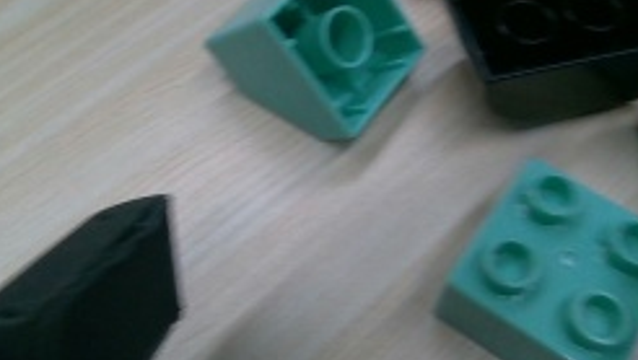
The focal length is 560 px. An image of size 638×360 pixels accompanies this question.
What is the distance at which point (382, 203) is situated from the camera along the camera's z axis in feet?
0.407

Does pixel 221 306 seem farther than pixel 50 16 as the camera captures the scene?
No

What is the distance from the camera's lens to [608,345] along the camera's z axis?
8.6 centimetres

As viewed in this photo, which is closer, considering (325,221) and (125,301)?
(125,301)

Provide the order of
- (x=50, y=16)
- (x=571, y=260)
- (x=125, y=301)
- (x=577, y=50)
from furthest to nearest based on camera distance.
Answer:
(x=50, y=16), (x=577, y=50), (x=571, y=260), (x=125, y=301)

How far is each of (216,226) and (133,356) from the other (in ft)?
0.163

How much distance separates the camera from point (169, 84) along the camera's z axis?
14.5 centimetres

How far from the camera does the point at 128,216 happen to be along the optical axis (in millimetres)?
84

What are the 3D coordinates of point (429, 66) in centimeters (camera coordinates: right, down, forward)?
(2.8, -2.9, 14.3)

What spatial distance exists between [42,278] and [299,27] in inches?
3.06

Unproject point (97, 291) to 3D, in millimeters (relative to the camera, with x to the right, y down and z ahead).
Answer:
(-26, 13, 69)

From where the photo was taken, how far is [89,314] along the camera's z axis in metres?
0.067

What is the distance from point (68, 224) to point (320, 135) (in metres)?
0.058

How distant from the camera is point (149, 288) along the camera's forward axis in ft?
0.265

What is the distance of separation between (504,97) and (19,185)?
10.9 centimetres

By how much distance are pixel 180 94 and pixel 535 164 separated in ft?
0.283

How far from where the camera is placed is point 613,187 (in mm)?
123

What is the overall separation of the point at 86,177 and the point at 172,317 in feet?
0.189

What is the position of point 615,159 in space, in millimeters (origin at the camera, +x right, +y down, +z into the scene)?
(70, -5, 126)

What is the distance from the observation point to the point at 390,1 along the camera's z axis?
0.129 m

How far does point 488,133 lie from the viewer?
0.433ft

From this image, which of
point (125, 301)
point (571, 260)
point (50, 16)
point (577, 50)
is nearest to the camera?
point (125, 301)

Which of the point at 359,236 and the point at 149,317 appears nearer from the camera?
the point at 149,317
